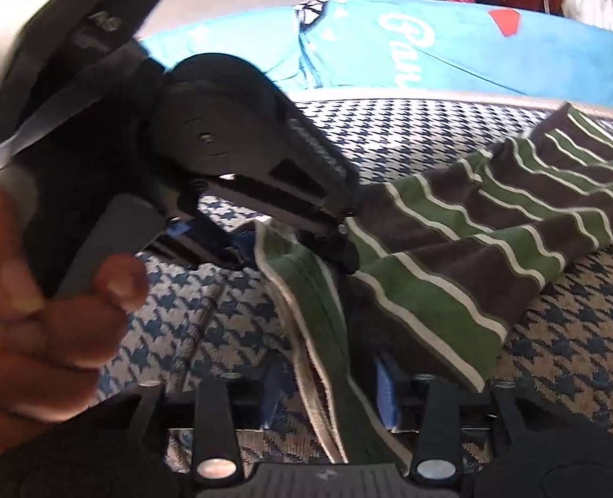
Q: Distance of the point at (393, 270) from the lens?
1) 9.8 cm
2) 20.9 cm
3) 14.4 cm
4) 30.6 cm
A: 2) 20.9 cm
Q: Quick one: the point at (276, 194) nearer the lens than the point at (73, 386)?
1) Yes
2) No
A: 2) No
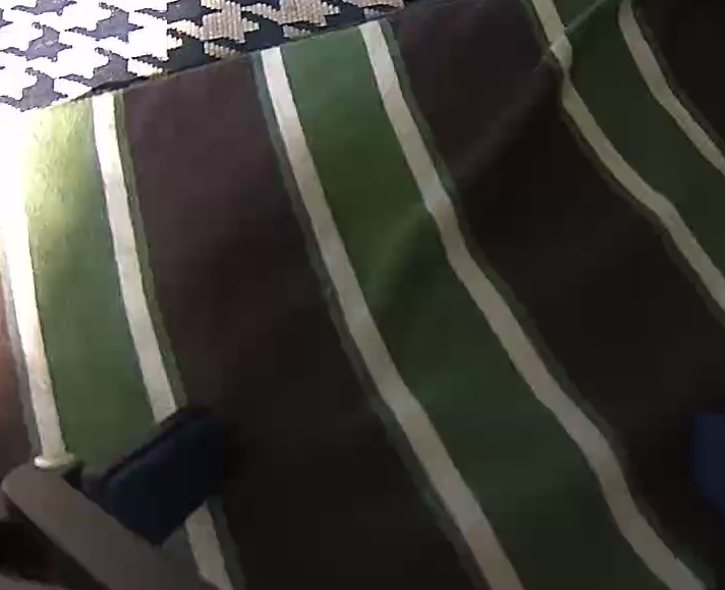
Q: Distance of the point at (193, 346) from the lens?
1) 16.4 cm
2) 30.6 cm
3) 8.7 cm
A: 1) 16.4 cm
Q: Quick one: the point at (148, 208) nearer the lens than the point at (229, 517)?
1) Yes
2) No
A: 2) No
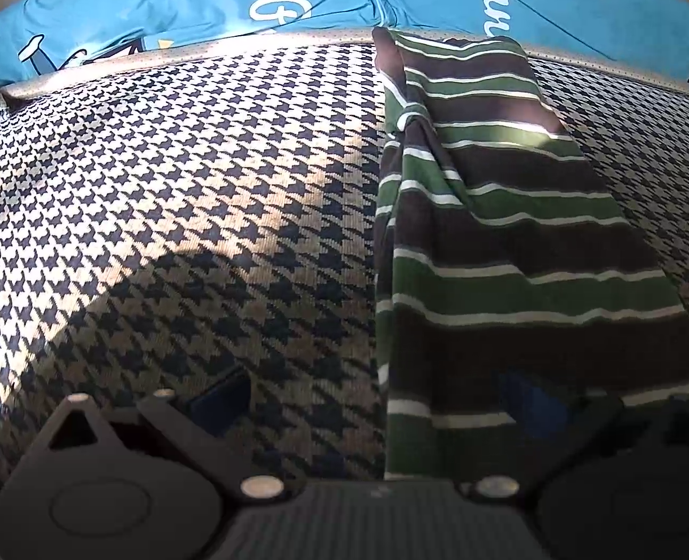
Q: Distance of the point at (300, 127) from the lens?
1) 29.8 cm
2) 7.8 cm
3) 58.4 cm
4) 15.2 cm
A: 1) 29.8 cm
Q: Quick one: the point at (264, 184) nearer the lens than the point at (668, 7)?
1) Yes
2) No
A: 1) Yes
